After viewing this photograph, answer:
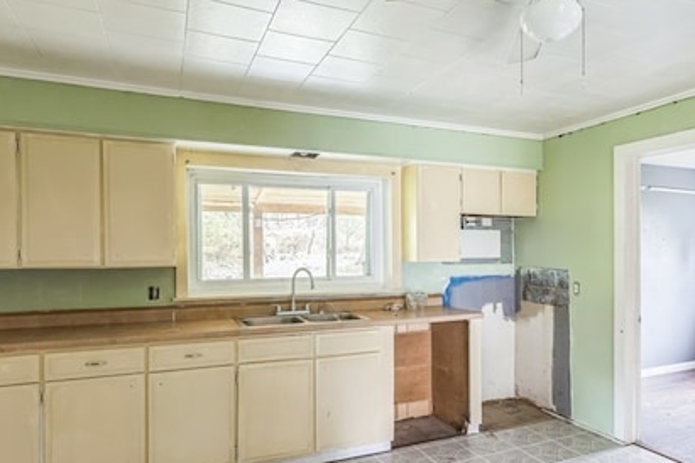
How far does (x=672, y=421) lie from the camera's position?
3.86 metres

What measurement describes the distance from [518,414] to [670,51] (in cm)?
299

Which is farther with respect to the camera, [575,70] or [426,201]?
[426,201]

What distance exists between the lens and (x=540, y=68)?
2.85 metres

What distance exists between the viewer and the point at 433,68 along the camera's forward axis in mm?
2932

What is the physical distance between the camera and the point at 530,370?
14.6 ft

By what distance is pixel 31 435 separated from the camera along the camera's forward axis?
115 inches

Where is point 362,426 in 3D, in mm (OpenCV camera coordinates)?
(117, 1347, 3521)

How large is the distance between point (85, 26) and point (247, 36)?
28.2 inches

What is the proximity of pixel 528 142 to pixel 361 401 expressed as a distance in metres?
2.59

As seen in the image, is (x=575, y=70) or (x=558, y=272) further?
(x=558, y=272)

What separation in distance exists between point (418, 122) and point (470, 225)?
3.53ft

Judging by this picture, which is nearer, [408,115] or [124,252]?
[124,252]

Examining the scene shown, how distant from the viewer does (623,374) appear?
3.50 meters

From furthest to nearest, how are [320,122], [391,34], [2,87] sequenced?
1. [320,122]
2. [2,87]
3. [391,34]

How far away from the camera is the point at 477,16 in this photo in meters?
2.25

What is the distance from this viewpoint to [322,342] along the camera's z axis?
3.47 meters

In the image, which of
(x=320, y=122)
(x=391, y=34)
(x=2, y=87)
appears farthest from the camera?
(x=320, y=122)

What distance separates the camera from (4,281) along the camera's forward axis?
3343mm

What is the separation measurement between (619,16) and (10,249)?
3351 millimetres

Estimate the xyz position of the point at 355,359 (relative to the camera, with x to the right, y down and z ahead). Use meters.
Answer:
(0.07, 0.88, 3.55)

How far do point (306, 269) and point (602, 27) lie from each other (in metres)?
2.58

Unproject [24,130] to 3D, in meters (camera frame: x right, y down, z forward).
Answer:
(-1.78, -0.55, 3.21)
